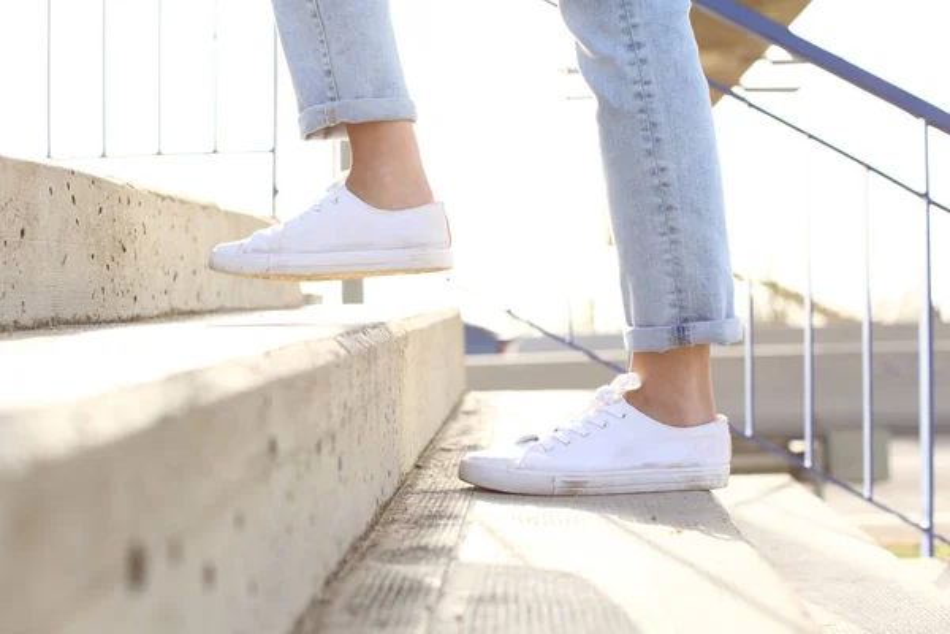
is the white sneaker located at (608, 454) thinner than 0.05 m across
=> no
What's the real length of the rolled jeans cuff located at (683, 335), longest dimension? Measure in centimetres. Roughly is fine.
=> I make the rolled jeans cuff located at (683, 335) about 12 cm.
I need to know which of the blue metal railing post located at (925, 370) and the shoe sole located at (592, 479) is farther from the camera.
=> It would be the blue metal railing post.
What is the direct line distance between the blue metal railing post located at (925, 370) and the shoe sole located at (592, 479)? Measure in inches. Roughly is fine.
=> I get 35 in.
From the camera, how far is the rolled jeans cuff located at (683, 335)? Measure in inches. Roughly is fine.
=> Roughly 59 in.
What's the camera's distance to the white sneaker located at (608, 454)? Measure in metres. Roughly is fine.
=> 1.58 m from the camera.
